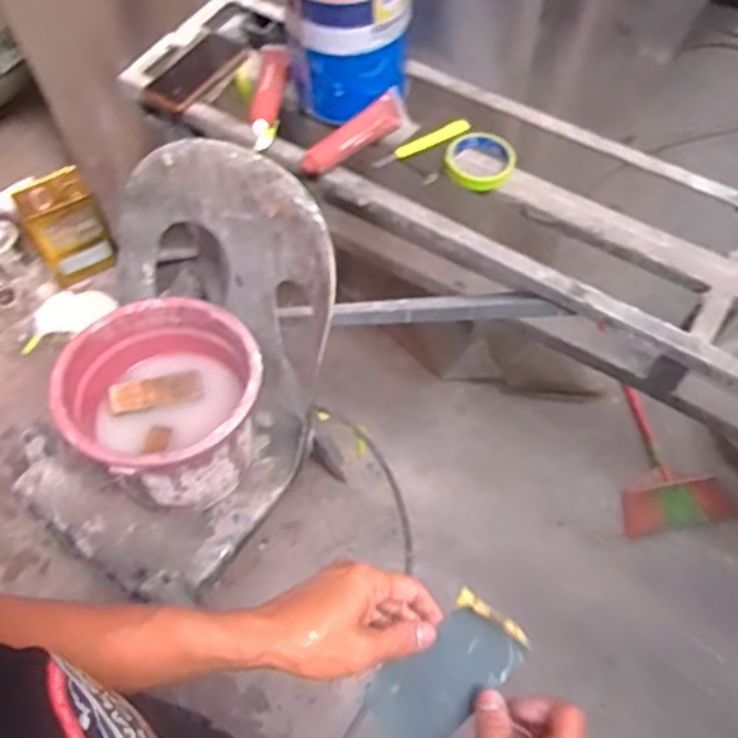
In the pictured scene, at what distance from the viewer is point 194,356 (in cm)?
113.9

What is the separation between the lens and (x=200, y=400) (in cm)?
113.0

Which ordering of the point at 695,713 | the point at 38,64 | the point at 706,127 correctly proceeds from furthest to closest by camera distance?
the point at 706,127
the point at 38,64
the point at 695,713

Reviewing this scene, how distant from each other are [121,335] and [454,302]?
0.514m

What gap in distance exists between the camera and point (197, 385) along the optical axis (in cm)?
113.6

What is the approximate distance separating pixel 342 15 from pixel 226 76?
26.5 cm

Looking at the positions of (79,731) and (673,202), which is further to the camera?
(673,202)

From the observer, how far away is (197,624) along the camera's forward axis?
1.491ft

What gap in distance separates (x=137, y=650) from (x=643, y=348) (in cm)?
108.6

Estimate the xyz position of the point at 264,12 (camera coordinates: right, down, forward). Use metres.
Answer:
(-0.172, -0.589, 1.204)

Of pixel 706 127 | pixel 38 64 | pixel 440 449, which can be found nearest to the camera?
pixel 440 449

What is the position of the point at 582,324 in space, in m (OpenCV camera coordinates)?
(0.403, -0.084, 1.367)

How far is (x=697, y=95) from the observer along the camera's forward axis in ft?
7.536

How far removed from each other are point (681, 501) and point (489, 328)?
0.587 m

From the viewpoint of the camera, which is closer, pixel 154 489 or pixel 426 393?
pixel 154 489

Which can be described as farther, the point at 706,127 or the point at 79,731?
the point at 706,127

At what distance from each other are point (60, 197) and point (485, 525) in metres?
1.300

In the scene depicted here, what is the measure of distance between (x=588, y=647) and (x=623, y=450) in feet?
1.496

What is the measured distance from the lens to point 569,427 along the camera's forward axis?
1.704 metres

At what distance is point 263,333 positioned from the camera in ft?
4.050

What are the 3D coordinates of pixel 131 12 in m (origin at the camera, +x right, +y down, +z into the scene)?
(-0.554, -0.832, 1.702)

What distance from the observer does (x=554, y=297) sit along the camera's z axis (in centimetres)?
91.2

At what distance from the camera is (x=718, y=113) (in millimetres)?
2275
